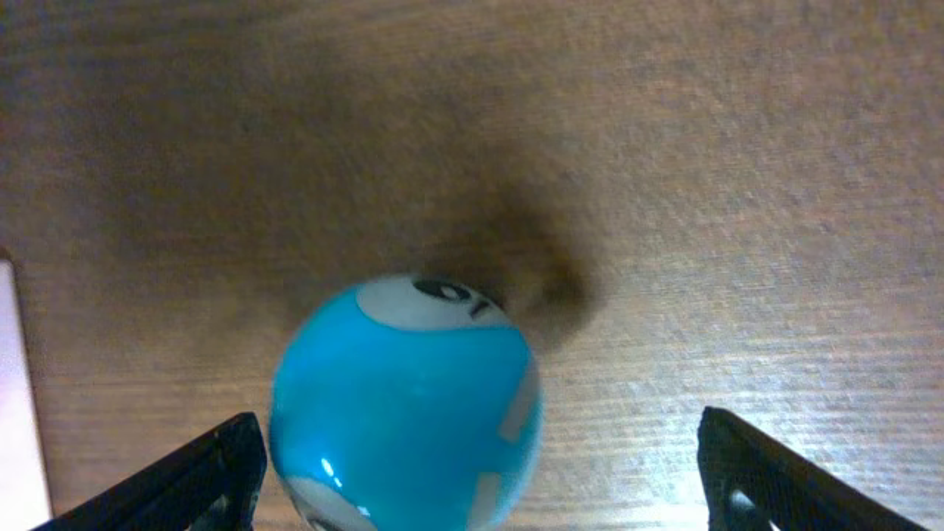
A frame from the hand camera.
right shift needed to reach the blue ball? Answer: nope
